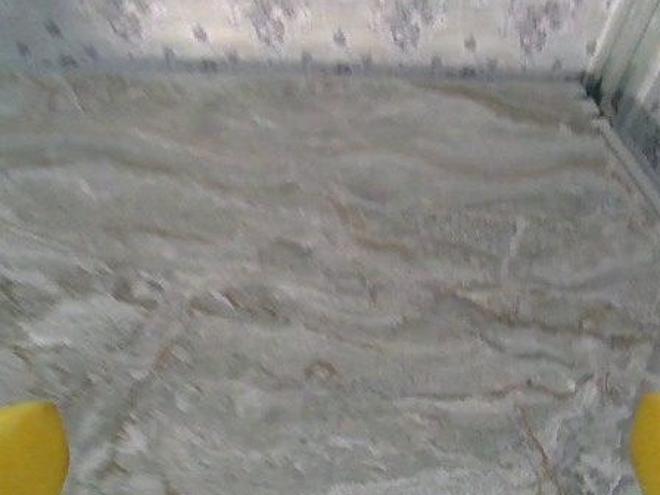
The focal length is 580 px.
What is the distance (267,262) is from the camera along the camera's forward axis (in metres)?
0.326

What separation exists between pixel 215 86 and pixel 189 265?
7.22 inches

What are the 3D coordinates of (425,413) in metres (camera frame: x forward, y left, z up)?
(0.271, -0.044, -0.076)

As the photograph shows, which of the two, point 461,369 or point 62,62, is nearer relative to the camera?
point 461,369

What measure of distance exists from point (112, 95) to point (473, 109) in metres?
0.277

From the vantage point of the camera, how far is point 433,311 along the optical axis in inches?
12.25

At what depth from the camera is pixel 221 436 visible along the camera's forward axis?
0.842 feet

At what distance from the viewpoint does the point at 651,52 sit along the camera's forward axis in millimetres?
477

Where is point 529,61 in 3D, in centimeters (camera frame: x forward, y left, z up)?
(51.2, -18.3, 17.1)

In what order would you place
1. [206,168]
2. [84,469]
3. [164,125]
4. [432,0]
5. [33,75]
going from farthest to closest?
1. [432,0]
2. [33,75]
3. [164,125]
4. [206,168]
5. [84,469]

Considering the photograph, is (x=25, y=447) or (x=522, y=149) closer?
(x=25, y=447)

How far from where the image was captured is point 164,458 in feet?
0.816

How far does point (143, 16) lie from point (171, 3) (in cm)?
2.6

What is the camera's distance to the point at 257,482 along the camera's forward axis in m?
0.245

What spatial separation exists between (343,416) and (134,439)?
0.091 meters

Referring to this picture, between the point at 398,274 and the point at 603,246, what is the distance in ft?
0.445

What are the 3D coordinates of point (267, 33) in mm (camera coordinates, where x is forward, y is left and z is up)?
(471, 52, 179)

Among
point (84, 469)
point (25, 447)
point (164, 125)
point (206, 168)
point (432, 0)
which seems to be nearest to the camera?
point (25, 447)

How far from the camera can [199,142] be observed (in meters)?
0.394

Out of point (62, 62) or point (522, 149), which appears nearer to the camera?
point (522, 149)

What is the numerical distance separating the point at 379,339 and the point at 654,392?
14.4cm

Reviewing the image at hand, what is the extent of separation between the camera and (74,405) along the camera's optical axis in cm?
26.1

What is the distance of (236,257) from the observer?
12.87 inches
